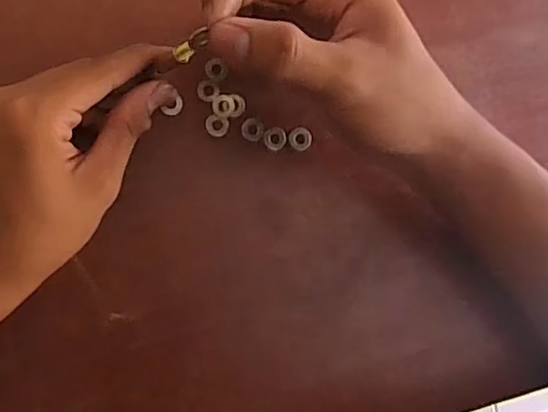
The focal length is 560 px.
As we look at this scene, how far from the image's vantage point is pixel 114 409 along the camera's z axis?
30.7 cm

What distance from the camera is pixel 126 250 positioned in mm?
311

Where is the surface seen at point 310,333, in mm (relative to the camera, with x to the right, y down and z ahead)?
(21, 77, 342)

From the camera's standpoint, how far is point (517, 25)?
1.278 feet

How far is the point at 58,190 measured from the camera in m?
0.243

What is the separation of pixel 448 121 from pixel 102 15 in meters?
0.192

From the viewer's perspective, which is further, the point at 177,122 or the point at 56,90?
the point at 177,122

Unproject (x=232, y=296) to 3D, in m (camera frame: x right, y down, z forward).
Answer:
(-0.026, 0.054, 0.334)

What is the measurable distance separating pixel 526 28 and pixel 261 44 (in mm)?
230

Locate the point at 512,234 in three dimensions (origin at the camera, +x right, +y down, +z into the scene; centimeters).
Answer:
(12.6, 1.6, 32.4)

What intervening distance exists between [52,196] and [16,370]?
11.6 centimetres

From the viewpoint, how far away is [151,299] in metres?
0.317

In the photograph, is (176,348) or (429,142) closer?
(429,142)

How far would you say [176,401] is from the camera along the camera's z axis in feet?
1.043

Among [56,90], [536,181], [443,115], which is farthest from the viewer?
[536,181]

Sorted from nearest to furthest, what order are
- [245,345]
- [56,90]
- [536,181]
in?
[56,90] < [536,181] < [245,345]

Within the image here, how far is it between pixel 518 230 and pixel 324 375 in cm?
13.5

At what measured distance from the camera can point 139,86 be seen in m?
0.279

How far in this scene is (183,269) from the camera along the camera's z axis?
325mm

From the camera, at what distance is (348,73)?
0.820 feet

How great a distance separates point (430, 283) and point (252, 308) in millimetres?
112

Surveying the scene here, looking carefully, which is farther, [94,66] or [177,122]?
[177,122]

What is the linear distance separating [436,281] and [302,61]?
7.22 inches
